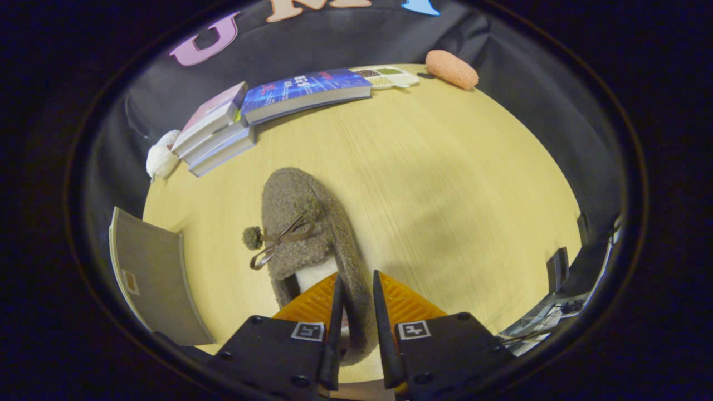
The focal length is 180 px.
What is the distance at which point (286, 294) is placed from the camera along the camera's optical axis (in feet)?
0.48

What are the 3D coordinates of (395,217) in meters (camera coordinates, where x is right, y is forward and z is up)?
(0.042, 0.222, -0.014)

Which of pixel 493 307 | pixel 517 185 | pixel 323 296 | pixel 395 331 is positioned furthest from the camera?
pixel 517 185

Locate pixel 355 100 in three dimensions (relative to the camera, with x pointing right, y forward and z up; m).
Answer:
(-0.013, 0.334, 0.267)

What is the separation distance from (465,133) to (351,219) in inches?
10.89

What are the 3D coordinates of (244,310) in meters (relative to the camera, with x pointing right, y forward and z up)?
(-0.169, 0.181, -0.171)

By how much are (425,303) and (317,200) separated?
0.443 feet

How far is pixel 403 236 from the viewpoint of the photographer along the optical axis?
0.21 metres

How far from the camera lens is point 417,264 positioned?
0.648ft

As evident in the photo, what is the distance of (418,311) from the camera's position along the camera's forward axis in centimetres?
8.2

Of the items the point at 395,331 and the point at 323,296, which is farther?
the point at 323,296

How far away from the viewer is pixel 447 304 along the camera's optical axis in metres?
0.17

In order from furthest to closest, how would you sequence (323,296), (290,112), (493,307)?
1. (290,112)
2. (493,307)
3. (323,296)

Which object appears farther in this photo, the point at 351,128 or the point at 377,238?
the point at 351,128

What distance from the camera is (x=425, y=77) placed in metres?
0.38

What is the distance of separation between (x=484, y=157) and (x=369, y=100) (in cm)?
26.7

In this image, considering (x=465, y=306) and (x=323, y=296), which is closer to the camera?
(x=323, y=296)

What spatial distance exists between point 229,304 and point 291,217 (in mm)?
214

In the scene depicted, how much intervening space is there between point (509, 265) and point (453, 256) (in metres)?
0.10

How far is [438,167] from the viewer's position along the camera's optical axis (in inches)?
9.70

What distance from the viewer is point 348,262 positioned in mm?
142

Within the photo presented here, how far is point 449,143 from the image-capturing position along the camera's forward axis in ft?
0.87

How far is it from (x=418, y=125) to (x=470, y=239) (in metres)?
0.24
